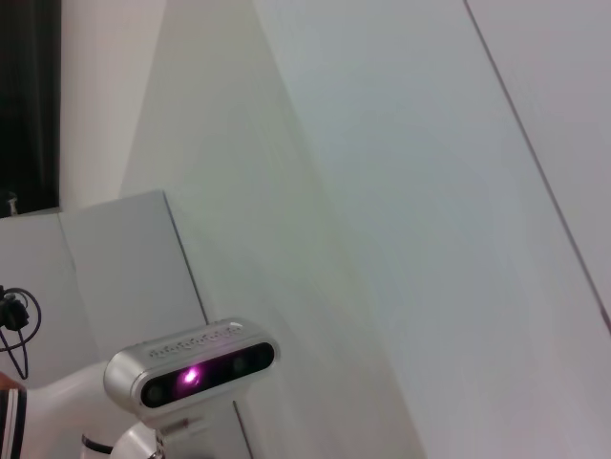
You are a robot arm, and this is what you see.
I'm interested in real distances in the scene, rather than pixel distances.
From the point at (276,257) to the point at (534,381) it is 2.5 ft.
The point at (518,50) and the point at (90,33) are 6.4 ft apart.
The distance between the lens and the point at (276,257) is 4.2 ft.
From the viewpoint of this photo, the point at (518,50) is 1.8 ft away.
Of the point at (90,33) and the point at (303,154), the shallower in depth is the point at (303,154).
Of the point at (52,104) and the point at (534,381), the one with the larger depth is the point at (52,104).
By my estimate, the point at (127,62) is 6.0 ft from the camera.
